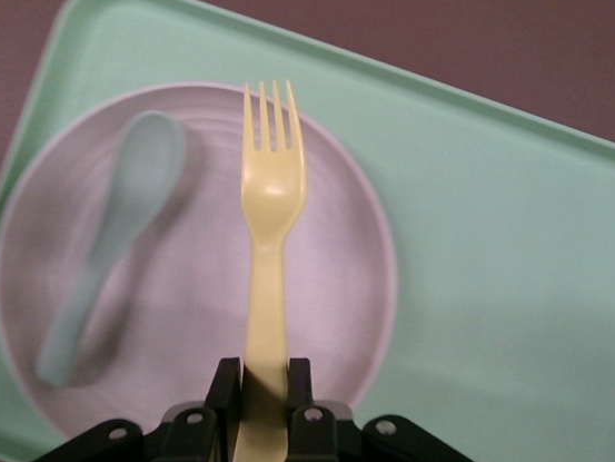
1. Say the depth of the spot at pixel (65, 226). Answer in a sentence.
Along the camera's viewing axis, the spot at pixel (65, 226) is 22.6 cm out.
2. Find the depth of the spot at pixel (612, 224). Answer in a sentence.
The spot at pixel (612, 224) has a depth from the camera of 23.5 cm.
3. i need the depth for the spot at pixel (151, 420)
Answer in a sentence.
The spot at pixel (151, 420) has a depth from the camera of 22.8 cm.
4. Report the point-to-point distance between the spot at pixel (531, 333) and the spot at pixel (57, 179). Answer in a sentence.
The spot at pixel (57, 179) lies at a distance from the spot at pixel (531, 333) of about 26.3 cm.
5. Please tell me the depth of the spot at pixel (57, 179) as seen from the camera. Answer in a sentence.
The distance from the camera to the spot at pixel (57, 179) is 21.7 cm.
6. Compute the norm of the vector from the spot at pixel (403, 257) to the spot at pixel (151, 420). Answer in a sentence.
In the real scene, the spot at pixel (403, 257) and the spot at pixel (151, 420) are separated by 16.1 cm, point to point.
7. how far is it the spot at pixel (65, 226) to the spot at pixel (612, 224)
Answer in a sentence.
Going straight from the spot at pixel (65, 226) to the spot at pixel (612, 224) covers 29.5 cm.
8. Please report the distance between the lens and the spot at pixel (403, 257). Answer in a sentence.
Along the camera's viewing axis, the spot at pixel (403, 257) is 23.6 cm out.
